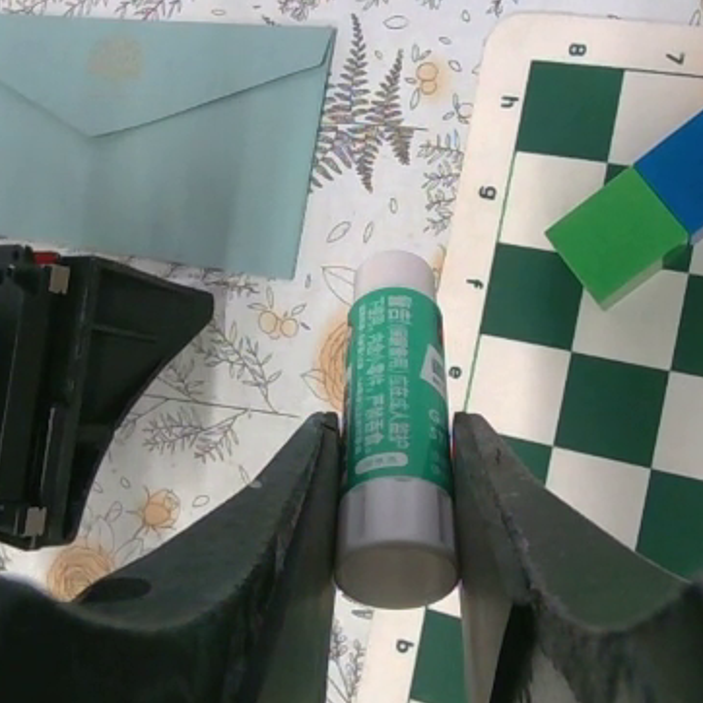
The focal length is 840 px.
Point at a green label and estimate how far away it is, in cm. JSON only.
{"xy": [397, 362], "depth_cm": 15.3}
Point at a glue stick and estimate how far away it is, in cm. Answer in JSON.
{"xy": [397, 546], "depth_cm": 12.3}
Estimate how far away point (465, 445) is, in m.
0.129
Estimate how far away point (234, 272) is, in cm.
37.2
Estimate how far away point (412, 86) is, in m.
0.353
